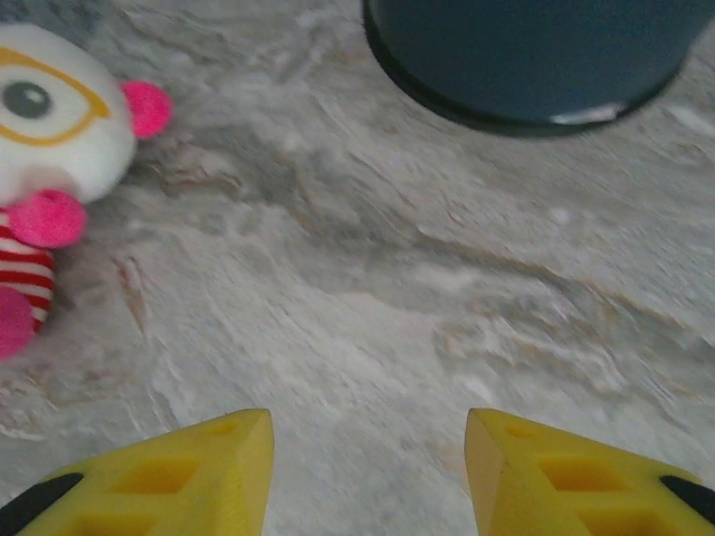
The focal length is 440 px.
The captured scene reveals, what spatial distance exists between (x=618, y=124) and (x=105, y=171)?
1.042ft

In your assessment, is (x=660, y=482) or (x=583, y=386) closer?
(x=660, y=482)

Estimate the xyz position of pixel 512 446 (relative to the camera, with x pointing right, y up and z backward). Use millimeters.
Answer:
(24, -29, -71)

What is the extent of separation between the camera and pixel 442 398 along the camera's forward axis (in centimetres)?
23.5

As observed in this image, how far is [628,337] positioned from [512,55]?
6.53 inches

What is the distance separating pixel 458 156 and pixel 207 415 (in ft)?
0.708

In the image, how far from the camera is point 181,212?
280 millimetres

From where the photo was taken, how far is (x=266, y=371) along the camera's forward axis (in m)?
0.245

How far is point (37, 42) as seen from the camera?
0.758ft

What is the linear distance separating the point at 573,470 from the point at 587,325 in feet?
0.646

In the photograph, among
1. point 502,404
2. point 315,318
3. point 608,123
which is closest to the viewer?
point 502,404

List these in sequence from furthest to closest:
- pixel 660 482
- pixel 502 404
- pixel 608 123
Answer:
pixel 608 123
pixel 502 404
pixel 660 482

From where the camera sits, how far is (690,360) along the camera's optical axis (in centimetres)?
23.3

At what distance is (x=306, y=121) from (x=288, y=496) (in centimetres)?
22.9

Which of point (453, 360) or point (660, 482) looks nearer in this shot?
point (660, 482)

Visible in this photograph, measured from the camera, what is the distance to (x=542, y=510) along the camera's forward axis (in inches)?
2.21

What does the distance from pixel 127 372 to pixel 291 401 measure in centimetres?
9.7

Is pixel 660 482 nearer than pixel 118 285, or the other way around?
pixel 660 482

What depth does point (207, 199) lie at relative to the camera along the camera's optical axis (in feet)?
0.927

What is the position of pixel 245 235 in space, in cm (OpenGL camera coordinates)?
(-7.3, 2.1, -27.3)

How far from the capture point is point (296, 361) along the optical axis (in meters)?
0.245

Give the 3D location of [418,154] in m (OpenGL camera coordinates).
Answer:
(0.036, 0.074, -0.283)

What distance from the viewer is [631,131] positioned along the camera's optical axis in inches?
11.03
